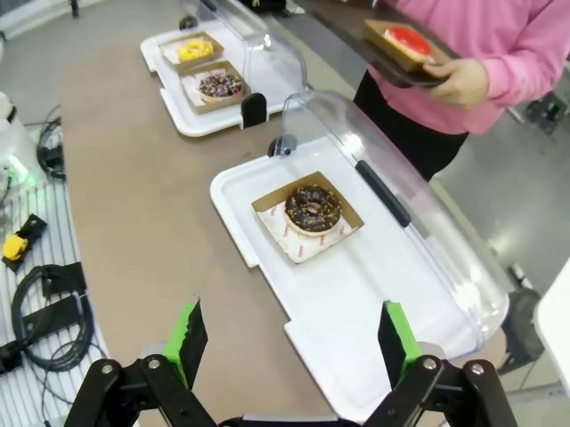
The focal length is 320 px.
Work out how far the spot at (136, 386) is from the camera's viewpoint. I'd say 8.7 cm.
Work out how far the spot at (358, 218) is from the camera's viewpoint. I'd say 52.4 cm.
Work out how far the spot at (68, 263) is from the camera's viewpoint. I'd say 60.0 cm.
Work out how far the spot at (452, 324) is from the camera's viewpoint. I'd say 47.5 cm.
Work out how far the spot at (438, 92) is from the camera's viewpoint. I'd say 43.8 cm.
